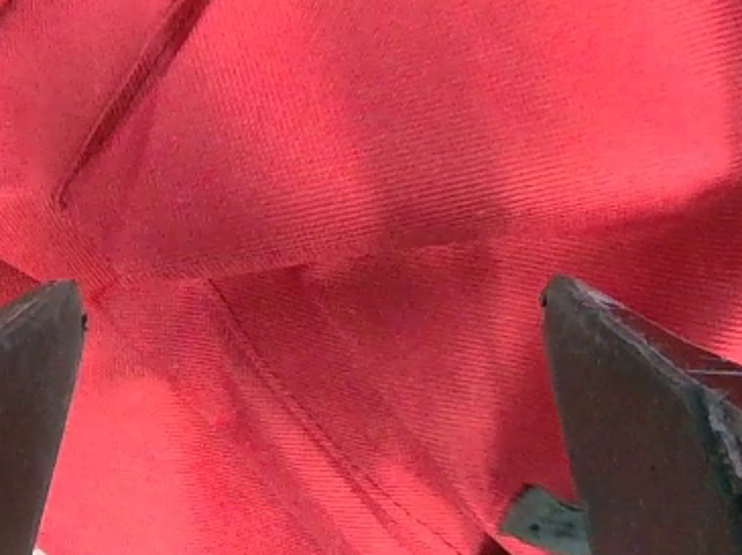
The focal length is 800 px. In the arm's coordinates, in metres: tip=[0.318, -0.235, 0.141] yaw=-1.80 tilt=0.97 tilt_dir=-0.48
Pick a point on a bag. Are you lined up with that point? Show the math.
Bag: at (456, 15)
Where the gripper would land if lowered vertically: (227, 283)
Error right in the picture ≈ 0.041 m
Error up in the picture ≈ 0.062 m
Picture right, in the arm's axes = (cos(yaw), sin(yaw)) = (cos(-1.80), sin(-1.80)) = (-0.227, -0.974)
Picture up, in the arm's axes = (-sin(yaw), cos(yaw)) = (0.974, -0.227)
Move = error right × picture right + error up × picture up = 0.041 × (-0.227, -0.974) + 0.062 × (0.974, -0.227) = (0.051, -0.054) m
New position = tip + move = (0.318, -0.235) + (0.051, -0.054) = (0.369, -0.289) m
Length of the move = √(0.051² + (-0.054)²) = 0.074 m
Lined up (within 0.02 m)? 0.074 ≥ 0.02, so no
